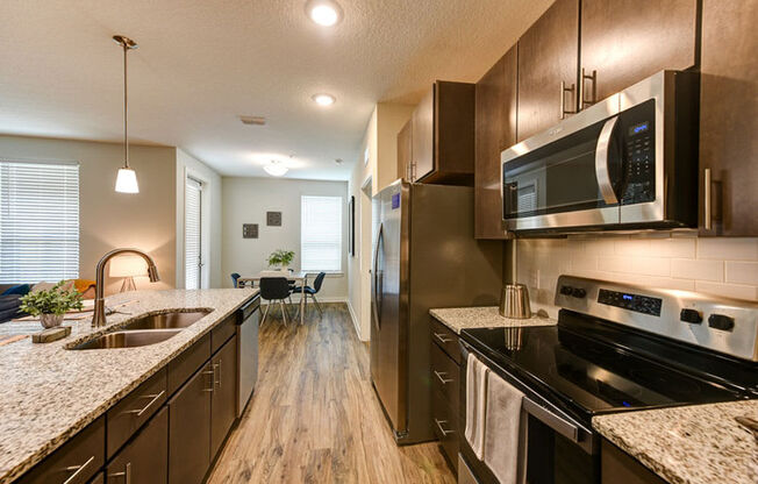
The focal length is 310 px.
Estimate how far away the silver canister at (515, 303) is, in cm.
173.8
